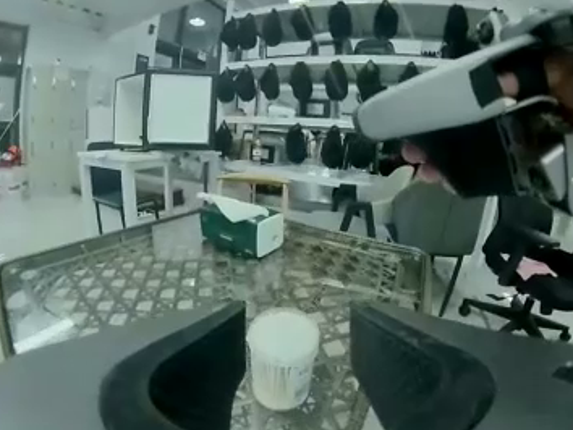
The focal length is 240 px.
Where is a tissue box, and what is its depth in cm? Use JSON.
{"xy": [241, 225], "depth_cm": 44.6}
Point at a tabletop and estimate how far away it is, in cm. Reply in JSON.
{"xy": [99, 280], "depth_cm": 32.3}
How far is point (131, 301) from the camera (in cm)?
29.7
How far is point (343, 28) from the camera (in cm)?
140.5
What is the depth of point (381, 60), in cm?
136.8
